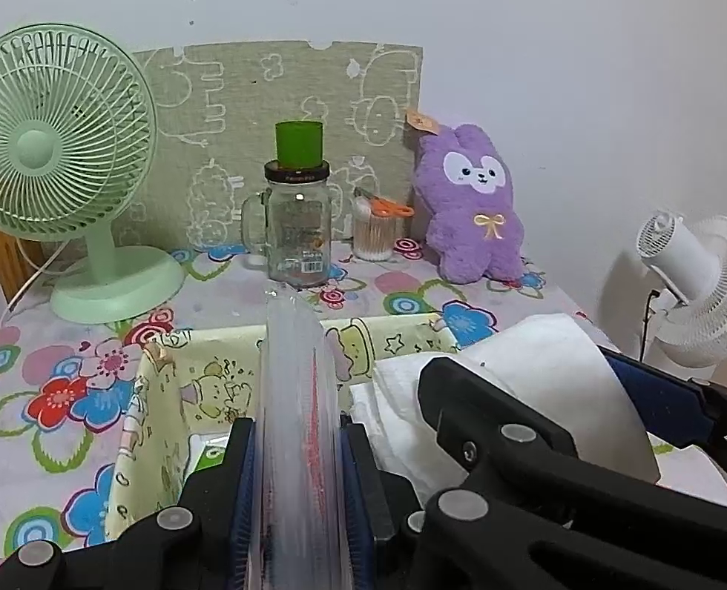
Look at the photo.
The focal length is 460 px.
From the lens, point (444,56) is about 22.8 inches away.
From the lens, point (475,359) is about 5.2 inches away.
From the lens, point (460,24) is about 22.0 inches away.
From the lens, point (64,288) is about 18.6 inches away.
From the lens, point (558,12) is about 22.6 inches away.
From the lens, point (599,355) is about 5.0 inches away.
